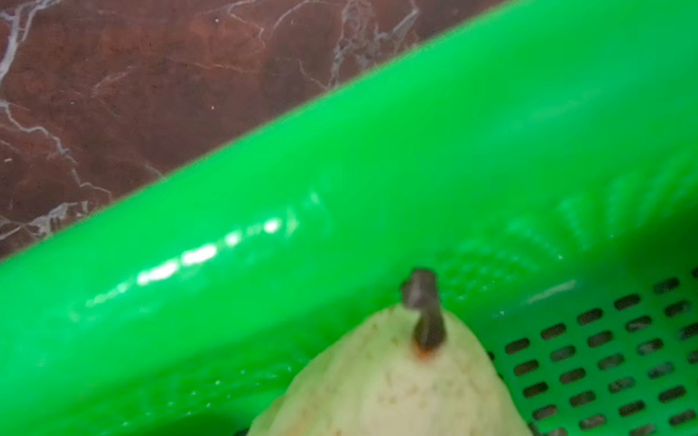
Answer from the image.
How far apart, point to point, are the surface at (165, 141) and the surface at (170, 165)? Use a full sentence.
The direct distance between the surface at (165, 141) and the surface at (170, 165) works out to 0.9 cm.
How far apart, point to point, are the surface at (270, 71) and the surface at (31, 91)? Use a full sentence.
The direct distance between the surface at (270, 71) and the surface at (31, 91) works out to 11.0 cm.
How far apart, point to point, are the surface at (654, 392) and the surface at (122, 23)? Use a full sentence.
The direct distance between the surface at (654, 392) and the surface at (122, 23) works out to 23.3 cm.
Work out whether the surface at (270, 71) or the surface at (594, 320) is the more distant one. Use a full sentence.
In this photo, of the surface at (270, 71) and the surface at (594, 320), the more distant one is the surface at (270, 71).
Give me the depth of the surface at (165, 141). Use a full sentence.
The estimated depth of the surface at (165, 141) from the camera is 16.4 cm.
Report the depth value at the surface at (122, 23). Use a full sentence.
The surface at (122, 23) appears at a camera distance of 17.4 cm.
